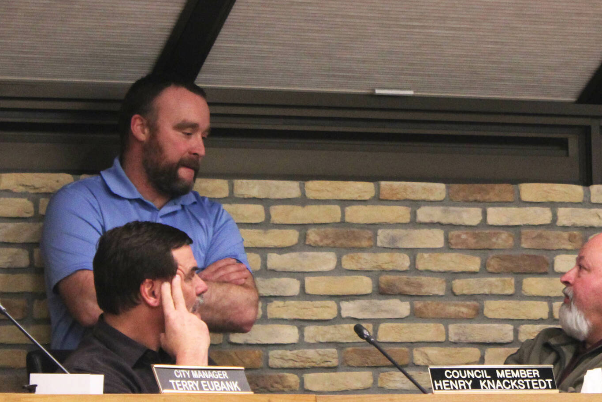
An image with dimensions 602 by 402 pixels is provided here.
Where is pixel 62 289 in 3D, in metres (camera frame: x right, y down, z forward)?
(-0.67, 0.25, 6.60)

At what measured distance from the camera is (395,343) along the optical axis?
25.5ft

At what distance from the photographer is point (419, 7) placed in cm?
717

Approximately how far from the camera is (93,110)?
7327 millimetres

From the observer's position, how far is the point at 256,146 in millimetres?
7723

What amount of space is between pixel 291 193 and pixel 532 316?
95 cm

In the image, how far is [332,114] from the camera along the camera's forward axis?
7.64 meters

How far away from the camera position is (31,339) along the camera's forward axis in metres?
4.56

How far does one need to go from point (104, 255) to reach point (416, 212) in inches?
107

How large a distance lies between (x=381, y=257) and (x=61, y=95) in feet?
4.19

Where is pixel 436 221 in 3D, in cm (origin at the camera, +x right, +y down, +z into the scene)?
(46, 7, 792)

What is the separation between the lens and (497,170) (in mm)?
8057

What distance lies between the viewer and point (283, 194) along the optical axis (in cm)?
772

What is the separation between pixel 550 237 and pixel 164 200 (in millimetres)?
1598

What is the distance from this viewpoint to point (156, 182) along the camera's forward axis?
7031mm

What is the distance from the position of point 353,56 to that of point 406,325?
97cm

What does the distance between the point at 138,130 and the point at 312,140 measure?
3.00 feet

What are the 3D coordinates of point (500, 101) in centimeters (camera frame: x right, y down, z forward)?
(67, -33, 783)
